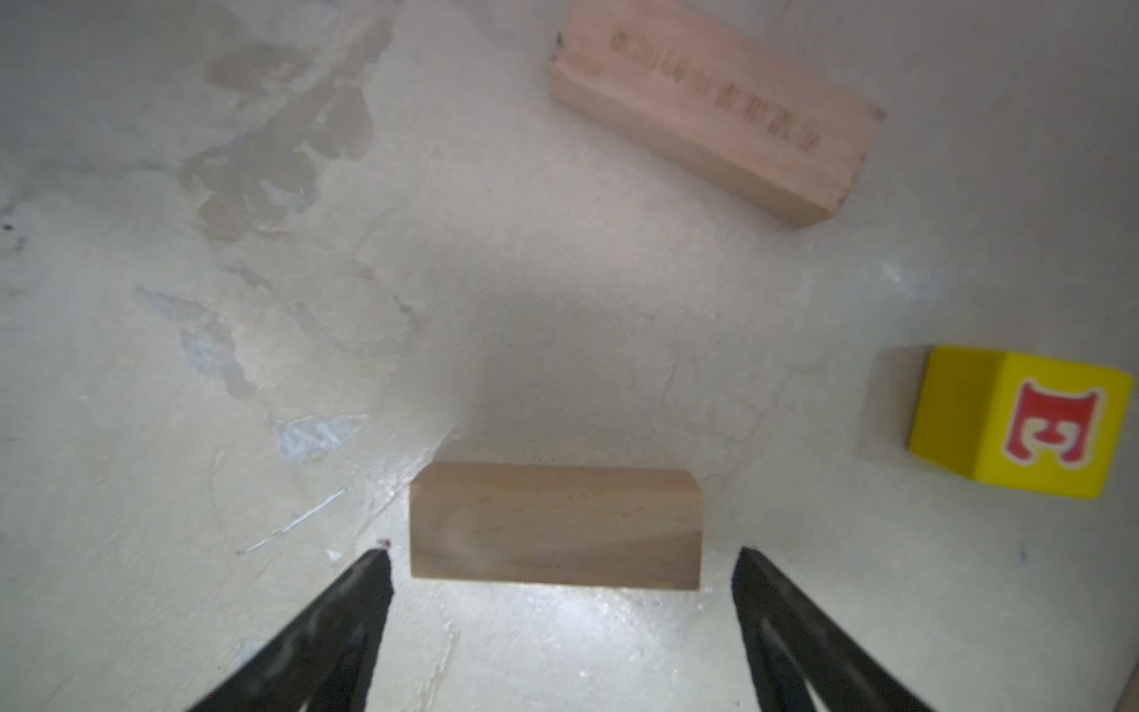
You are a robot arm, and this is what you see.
(1) What is the Euclidean distance between the glossy yellow cube near <1018, 421> and the plain tan block near <504, 523>? I need it in cm. Answer in a sentence.
Solution: The 3D distance between the glossy yellow cube near <1018, 421> and the plain tan block near <504, 523> comes to 12.1 centimeters.
(2) Please, the length of the plain tan block near <504, 523>? I need it in cm. Answer in a sentence.
Solution: A ruler laid along the plain tan block near <504, 523> would read about 7.4 centimeters.
